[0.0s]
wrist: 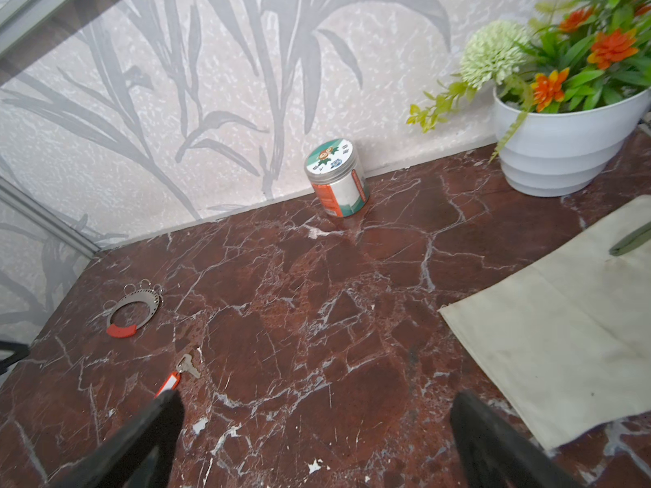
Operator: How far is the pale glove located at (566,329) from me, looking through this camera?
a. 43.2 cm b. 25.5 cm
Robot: b
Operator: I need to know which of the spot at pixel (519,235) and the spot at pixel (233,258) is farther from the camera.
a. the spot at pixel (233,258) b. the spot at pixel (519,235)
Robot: a
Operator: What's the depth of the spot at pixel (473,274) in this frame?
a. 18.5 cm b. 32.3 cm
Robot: b
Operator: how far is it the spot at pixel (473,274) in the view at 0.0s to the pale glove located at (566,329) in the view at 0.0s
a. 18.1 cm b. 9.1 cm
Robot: b
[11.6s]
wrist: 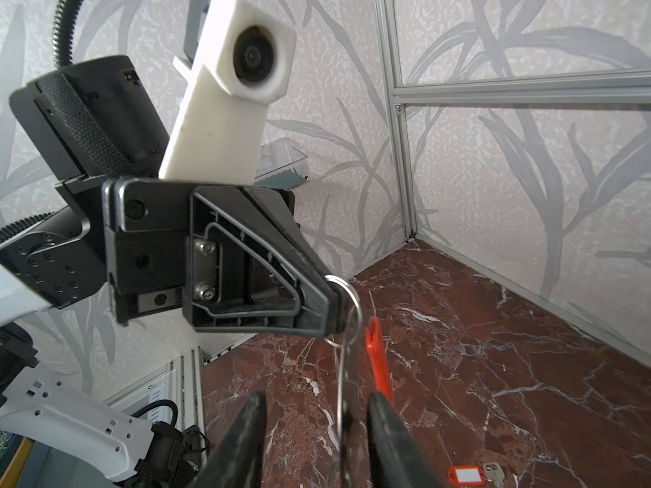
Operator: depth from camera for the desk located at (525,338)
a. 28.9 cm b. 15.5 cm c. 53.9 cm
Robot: c
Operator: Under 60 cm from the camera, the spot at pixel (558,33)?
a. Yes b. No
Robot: a
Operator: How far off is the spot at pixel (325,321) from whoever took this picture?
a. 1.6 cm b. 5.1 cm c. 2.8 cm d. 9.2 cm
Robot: d
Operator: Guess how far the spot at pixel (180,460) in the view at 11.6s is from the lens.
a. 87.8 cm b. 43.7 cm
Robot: b
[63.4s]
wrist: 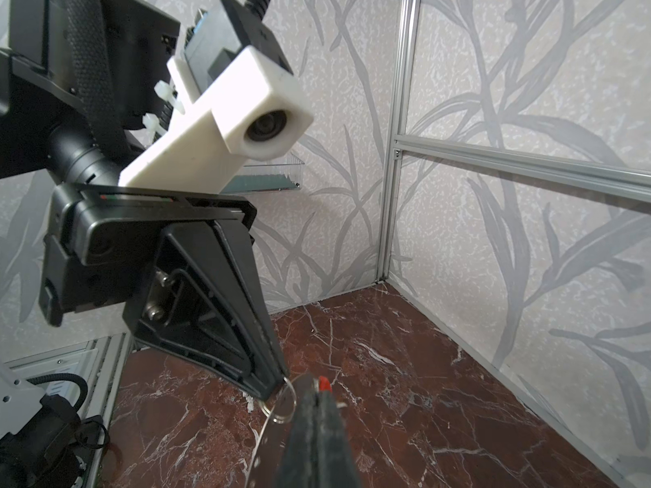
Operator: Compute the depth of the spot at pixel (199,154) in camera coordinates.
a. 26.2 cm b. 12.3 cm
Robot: b
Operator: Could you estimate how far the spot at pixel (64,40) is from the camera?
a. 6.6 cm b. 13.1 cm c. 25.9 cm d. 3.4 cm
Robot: b
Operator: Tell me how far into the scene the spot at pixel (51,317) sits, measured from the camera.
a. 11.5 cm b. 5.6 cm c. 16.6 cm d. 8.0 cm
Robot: a
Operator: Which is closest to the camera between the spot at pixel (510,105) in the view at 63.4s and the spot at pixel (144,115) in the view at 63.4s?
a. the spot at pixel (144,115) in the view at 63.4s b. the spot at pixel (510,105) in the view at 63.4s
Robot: a
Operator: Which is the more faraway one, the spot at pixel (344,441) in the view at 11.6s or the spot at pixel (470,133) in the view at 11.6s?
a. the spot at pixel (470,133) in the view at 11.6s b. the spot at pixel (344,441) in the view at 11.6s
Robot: a
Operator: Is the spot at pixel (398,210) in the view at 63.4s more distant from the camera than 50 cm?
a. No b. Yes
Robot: b
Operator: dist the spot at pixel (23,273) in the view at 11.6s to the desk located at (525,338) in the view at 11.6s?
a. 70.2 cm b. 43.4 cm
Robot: a
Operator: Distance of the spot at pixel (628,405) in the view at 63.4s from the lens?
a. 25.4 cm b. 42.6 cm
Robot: b
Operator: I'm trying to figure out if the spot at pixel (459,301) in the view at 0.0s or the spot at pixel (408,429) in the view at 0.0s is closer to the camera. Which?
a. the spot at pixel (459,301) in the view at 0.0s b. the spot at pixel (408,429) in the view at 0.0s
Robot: b
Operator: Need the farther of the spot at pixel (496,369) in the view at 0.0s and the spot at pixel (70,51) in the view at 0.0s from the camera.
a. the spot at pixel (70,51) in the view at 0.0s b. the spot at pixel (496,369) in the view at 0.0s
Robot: a
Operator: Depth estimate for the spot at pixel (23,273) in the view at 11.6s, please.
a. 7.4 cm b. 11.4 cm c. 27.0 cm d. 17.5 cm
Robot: d
